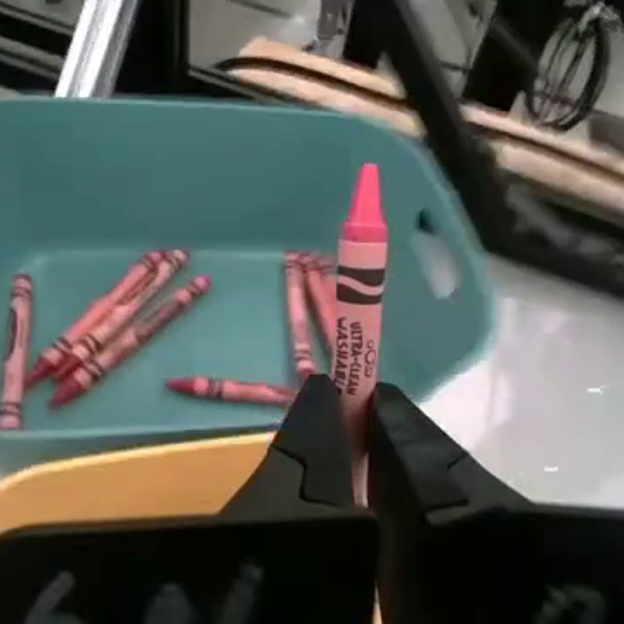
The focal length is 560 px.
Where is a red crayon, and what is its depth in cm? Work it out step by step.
Location: (143, 330)
Endpoints: (51, 403), (209, 276)
Apparent size = √((209 − 51)² + (403 − 276)²) = 203 px
Actual size ≈ 9.1 cm
Distance = focal length × actual size ÷ apparent size = 560 × 9.1 ÷ 203 = 25.1 cm
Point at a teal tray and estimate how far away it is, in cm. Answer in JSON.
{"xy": [58, 184], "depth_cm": 25.0}
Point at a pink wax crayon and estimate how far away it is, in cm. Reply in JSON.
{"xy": [361, 252], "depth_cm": 9.8}
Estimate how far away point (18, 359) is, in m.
0.227
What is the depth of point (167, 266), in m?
0.271
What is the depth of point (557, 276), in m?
0.337
